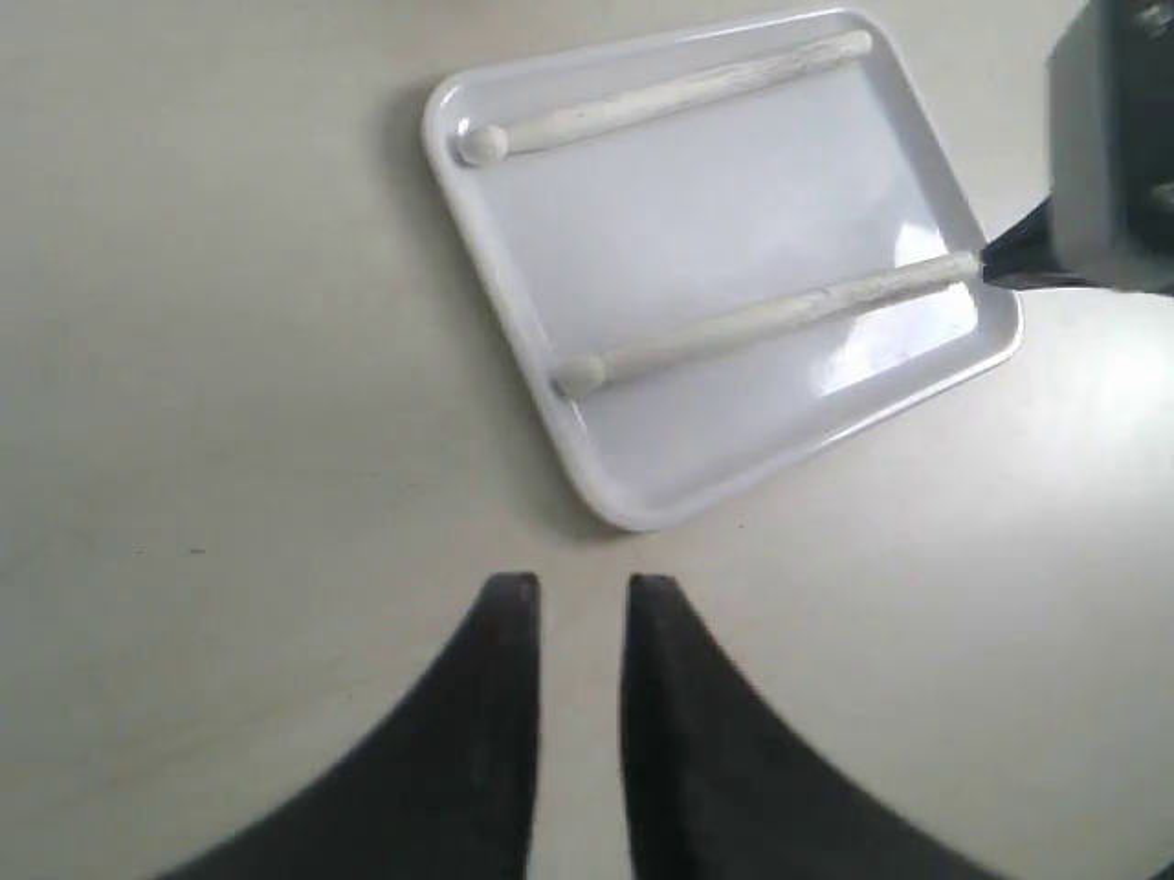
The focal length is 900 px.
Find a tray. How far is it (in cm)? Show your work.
Position in the image: (609, 239)
Endpoints: (624, 43), (823, 448)
Size in pixels = √((823 - 624)² + (448 - 43)²) = 451 px
Real size ≈ 19.6 cm
Depth = focal length × real size / size in pixels = 900 × 19.6 / 451 = 39.1 cm
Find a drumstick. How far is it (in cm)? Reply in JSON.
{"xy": [483, 145], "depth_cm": 35.2}
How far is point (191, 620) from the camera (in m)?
0.282
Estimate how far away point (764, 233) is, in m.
0.407
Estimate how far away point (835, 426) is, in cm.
39.4
